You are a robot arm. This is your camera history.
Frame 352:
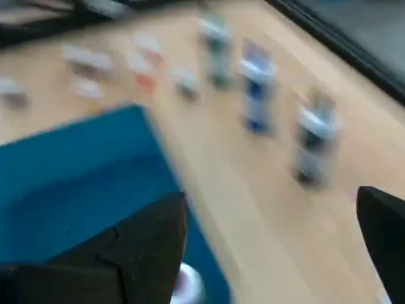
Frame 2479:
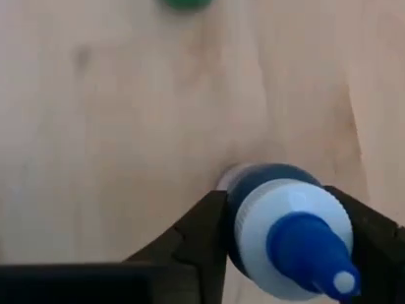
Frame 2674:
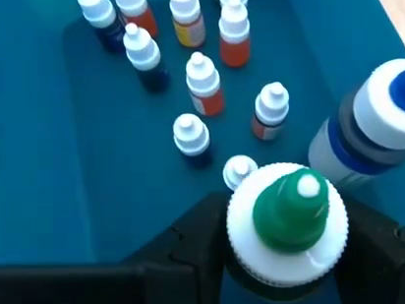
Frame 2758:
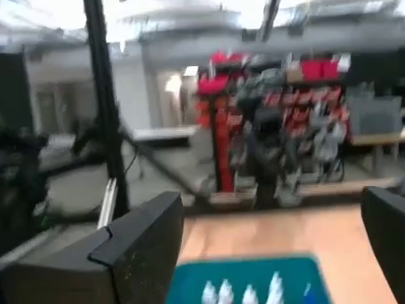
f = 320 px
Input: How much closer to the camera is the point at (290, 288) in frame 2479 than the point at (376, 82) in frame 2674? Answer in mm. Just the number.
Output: 29
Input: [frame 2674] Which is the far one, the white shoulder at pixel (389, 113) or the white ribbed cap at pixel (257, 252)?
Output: white shoulder
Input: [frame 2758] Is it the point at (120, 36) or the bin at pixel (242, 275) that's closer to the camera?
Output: bin at pixel (242, 275)
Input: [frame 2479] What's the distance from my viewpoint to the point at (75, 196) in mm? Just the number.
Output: 172
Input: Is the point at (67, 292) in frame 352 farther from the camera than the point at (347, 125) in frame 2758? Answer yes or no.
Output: No.
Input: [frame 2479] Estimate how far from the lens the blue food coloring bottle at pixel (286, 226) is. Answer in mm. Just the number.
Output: 65
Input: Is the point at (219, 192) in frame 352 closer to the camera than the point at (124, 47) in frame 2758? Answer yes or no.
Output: Yes.
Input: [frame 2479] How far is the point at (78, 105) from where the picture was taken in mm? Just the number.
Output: 174
